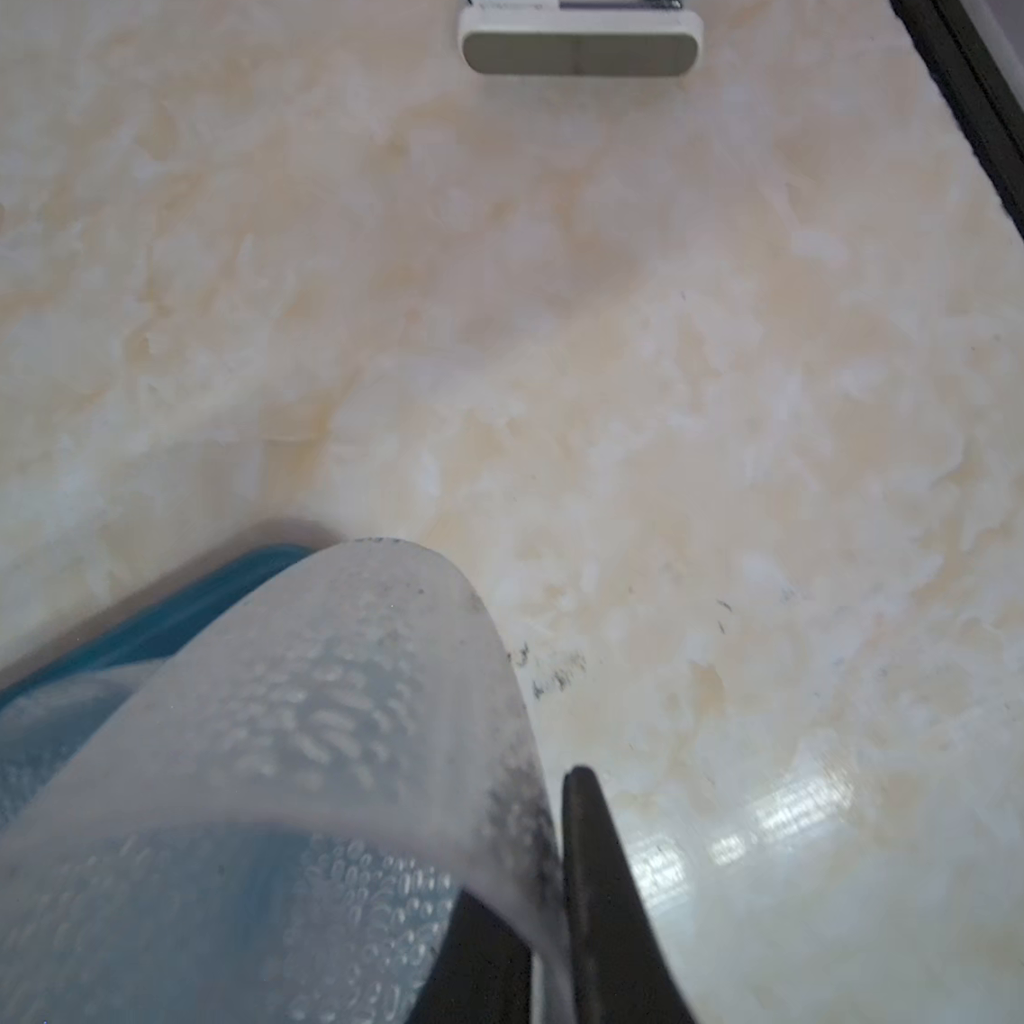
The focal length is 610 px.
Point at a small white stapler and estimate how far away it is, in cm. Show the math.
Location: (580, 13)
Endpoints: (460, 10), (692, 10)
Size in the image = 692 - 460 = 232 px
Physical size ≈ 9.9 cm
Depth = focal length · physical size / size in the image = 610 · 9.9 / 232 = 26.0 cm
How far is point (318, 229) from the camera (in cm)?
28.8
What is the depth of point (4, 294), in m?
0.296
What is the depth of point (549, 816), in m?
0.088
